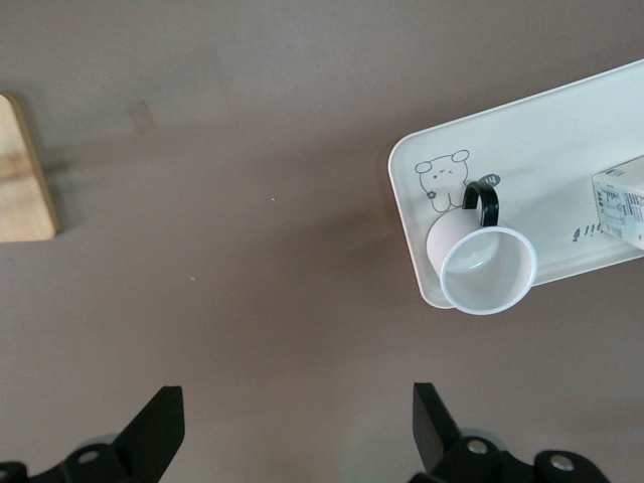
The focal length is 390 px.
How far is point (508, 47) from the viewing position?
37.9 cm

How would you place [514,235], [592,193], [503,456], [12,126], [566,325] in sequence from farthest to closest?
[566,325] → [592,193] → [12,126] → [514,235] → [503,456]

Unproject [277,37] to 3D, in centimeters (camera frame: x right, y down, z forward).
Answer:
(-4.7, -20.3, 37.8)

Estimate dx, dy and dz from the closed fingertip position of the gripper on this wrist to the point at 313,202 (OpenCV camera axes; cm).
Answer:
(-0.3, -11.1, 27.6)

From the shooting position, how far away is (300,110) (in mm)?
403

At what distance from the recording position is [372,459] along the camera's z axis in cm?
59.1

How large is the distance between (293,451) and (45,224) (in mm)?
454

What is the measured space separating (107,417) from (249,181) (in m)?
0.42

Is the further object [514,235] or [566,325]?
[566,325]

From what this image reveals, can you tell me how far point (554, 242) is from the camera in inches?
17.90

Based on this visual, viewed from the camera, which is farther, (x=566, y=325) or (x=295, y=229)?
(x=566, y=325)

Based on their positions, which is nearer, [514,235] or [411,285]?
[514,235]

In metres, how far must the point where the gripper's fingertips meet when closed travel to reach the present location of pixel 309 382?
0.39

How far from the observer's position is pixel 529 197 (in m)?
0.43

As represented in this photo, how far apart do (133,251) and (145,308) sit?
0.259 ft

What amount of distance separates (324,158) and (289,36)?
0.403 ft

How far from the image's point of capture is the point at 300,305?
490 millimetres

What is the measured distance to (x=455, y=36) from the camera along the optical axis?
14.81 inches

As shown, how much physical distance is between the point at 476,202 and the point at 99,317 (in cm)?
48.3

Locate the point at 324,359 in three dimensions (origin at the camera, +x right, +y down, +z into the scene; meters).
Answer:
(-0.001, 0.152, 0.521)

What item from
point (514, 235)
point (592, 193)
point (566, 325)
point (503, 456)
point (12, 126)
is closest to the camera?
point (503, 456)

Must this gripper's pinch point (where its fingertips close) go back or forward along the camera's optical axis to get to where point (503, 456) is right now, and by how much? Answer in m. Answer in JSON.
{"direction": "back", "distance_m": 0.064}

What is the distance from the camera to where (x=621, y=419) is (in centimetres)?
55.5

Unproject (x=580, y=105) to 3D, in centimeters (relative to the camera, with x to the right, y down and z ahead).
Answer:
(26.2, -14.5, 39.6)

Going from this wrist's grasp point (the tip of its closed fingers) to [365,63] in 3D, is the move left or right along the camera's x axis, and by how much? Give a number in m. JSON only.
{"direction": "right", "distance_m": 0.051}

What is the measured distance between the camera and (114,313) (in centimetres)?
49.7

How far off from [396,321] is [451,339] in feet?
0.26
